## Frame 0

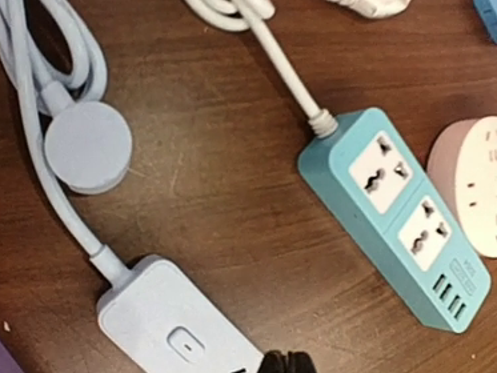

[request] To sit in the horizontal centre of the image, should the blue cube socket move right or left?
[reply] left
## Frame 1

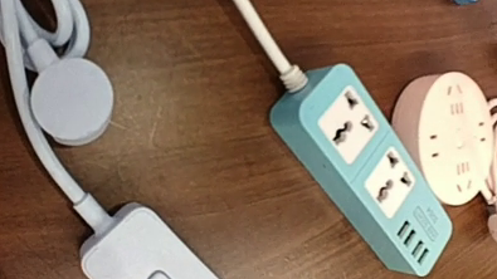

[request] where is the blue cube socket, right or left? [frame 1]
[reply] right
